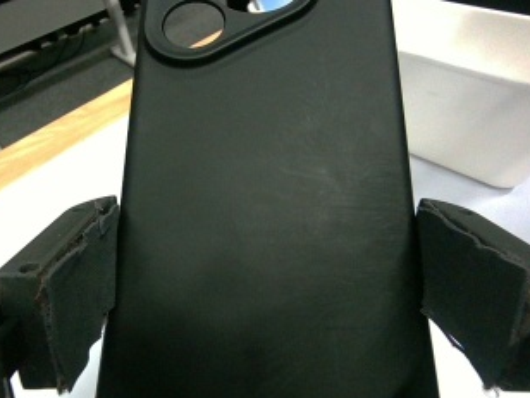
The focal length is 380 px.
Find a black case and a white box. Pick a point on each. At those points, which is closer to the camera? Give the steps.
Black case: pixel (267, 321), depth: about 8.1 cm
White box: pixel (494, 118), depth: about 26.0 cm
Compare the depths: 8.1 < 26.0
Closer to the camera: black case
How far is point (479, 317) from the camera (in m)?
0.069
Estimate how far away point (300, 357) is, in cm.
8.0
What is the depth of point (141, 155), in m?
0.093
